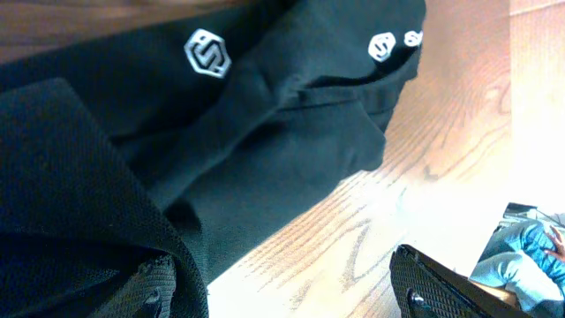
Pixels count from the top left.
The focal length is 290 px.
In the tool frame, the black garment at (191, 129) is offset from the fingertips by two inches to the left, one inch up and two inches forward.
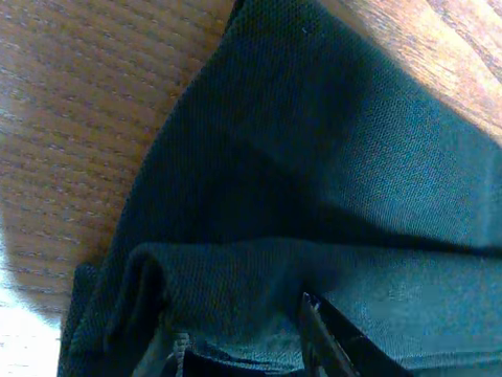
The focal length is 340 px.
In the tool frame, the dark garment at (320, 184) is offset from the fingertips by one inch to the right, one inch up and one inch forward.
